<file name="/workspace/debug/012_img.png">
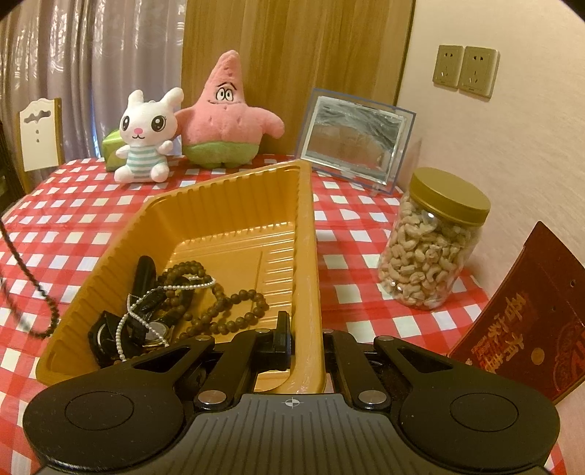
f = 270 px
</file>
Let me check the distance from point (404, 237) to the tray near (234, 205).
About 179 millimeters.
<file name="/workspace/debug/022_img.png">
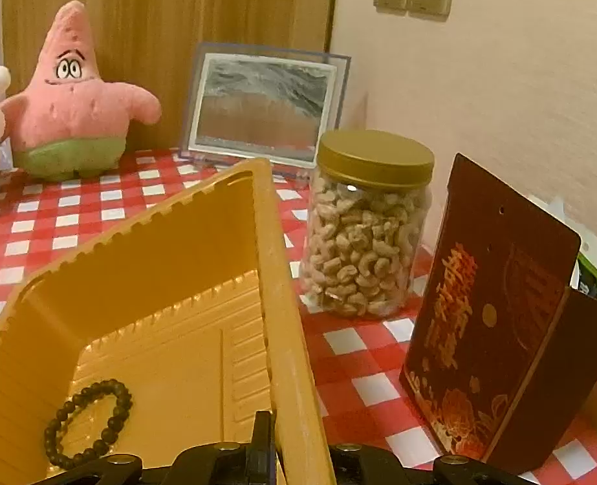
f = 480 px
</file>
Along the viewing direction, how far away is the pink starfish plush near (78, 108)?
Maybe 537 millimeters.
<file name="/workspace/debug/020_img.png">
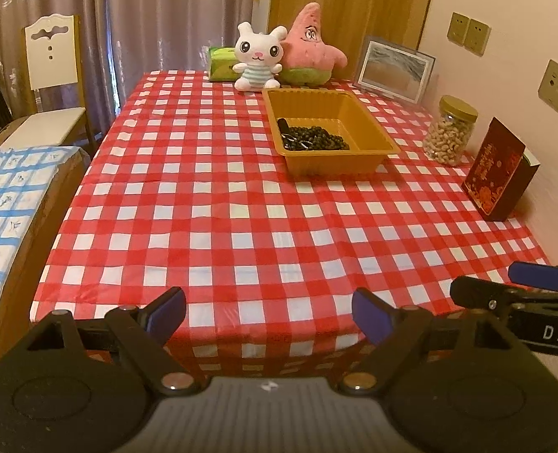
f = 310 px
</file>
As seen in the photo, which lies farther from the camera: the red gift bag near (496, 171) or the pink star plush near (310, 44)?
Looks like the pink star plush.
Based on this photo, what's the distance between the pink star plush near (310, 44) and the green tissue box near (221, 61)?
238 millimeters or so.
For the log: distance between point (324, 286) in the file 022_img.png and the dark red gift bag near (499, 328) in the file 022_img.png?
About 187 millimeters.
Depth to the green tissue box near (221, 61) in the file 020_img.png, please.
Approximately 708 millimeters.
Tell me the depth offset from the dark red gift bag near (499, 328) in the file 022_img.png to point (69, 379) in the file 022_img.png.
It's 51 millimeters deeper.
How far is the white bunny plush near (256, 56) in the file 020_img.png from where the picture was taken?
Close to 664 millimeters.
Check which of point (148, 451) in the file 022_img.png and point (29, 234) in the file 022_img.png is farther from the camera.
Point (29, 234) in the file 022_img.png is farther.
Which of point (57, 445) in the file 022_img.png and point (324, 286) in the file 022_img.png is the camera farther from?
Point (324, 286) in the file 022_img.png, it's more distant.
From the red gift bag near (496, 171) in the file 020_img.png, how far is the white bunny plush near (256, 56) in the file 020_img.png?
It's about 579 millimeters.
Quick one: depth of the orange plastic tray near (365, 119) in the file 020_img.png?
571 millimeters from the camera.
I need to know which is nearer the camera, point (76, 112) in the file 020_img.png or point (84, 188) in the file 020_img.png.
Looks like point (84, 188) in the file 020_img.png.
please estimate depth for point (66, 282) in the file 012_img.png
Close to 245 millimeters.
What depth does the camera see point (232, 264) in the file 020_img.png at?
It's roughly 366 millimeters from the lens.
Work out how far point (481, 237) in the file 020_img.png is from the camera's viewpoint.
Approximately 454 millimeters.
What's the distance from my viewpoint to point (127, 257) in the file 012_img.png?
I'd estimate 221 millimeters.
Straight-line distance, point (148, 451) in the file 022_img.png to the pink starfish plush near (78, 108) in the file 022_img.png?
Just about 475 millimeters.
